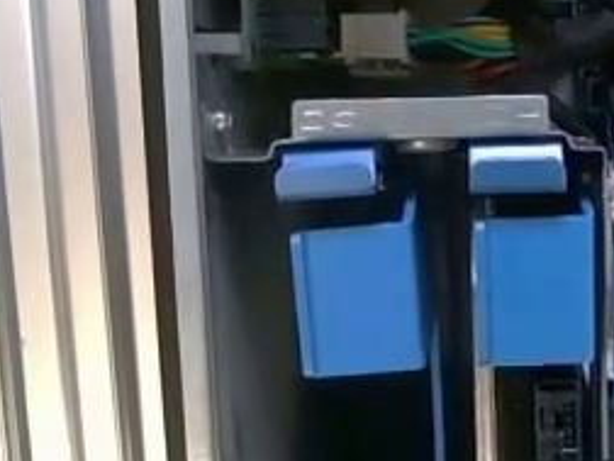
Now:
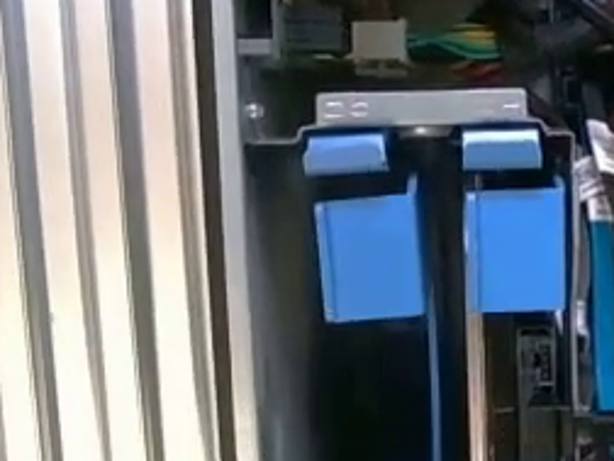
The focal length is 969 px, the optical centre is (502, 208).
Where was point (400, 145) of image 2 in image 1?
[398, 160]
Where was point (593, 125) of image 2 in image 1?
out of view
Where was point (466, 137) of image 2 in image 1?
[474, 154]
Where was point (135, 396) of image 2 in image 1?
[113, 430]
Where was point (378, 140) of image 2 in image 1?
[368, 157]
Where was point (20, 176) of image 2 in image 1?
out of view
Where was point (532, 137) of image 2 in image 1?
[554, 154]
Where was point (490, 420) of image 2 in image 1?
out of view
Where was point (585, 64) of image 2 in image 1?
out of view
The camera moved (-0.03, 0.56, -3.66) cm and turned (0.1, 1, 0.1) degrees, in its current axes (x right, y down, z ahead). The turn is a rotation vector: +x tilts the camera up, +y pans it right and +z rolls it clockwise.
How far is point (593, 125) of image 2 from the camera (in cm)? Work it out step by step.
Match in image 1: out of view, so can't triangulate
Depth by eye ≈ 29.0 cm
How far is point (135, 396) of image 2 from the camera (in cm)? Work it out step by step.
Match in image 1: (113, 430)
Lens distortion: small
Corrected for the turn = (113, 430) rotated by (-0.1, -1, -0.1) degrees = (93, 434)
Parallax in x = 93 - 135 = -42 px
Pixels from centre = 93 - 502 = -409 px
Depth = (focal length * move right - pixels from centre * move ahead) / parallax = (969 * (-0.03) - (-409) * (-3.66)) / (-42) = (-29.07 - 1496.94) / (-42) = -1526.01 / (-42) = 36.3 cm
